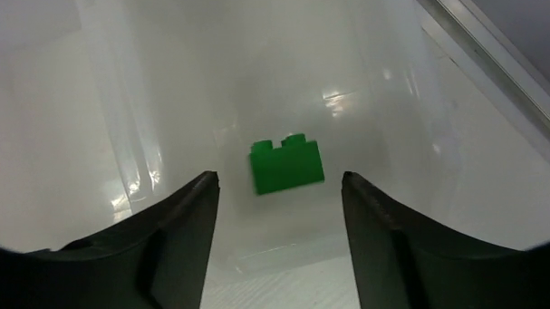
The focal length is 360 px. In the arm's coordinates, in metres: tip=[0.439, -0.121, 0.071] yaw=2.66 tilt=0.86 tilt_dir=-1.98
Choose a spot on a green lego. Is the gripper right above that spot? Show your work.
Green lego: at (293, 165)
Going straight down, the gripper lands at: (286, 169)
Offset right in the image ≈ 0.004 m
Offset up in the image ≈ 0.002 m
Image right, in the arm's axes = (cos(yaw), sin(yaw)) = (cos(2.66), sin(2.66)) = (-0.886, 0.463)
Image up, in the arm's axes = (-sin(yaw), cos(yaw)) = (-0.463, -0.886)
Move = offset right × image right + offset up × image up = 0.004 × (-0.886, 0.463) + 0.002 × (-0.463, -0.886) = (-0.004, 0.000) m
New position = tip + move = (0.439, -0.121) + (-0.004, 0.000) = (0.435, -0.121) m
Length of the move = √((-0.004)² + 0.000²) = 0.004 m
Lined up (within 0.02 m)? 0.004 < 0.02, so yes
